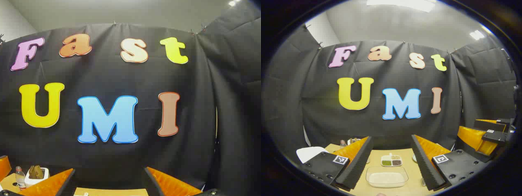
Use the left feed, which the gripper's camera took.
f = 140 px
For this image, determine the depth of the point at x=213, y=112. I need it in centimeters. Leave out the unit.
83

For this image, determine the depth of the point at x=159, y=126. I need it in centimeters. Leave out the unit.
79

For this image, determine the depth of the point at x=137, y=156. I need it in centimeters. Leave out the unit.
72

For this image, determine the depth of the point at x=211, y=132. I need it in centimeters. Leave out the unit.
79

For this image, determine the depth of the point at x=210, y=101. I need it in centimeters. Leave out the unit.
85

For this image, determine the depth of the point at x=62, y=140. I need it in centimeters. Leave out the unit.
67

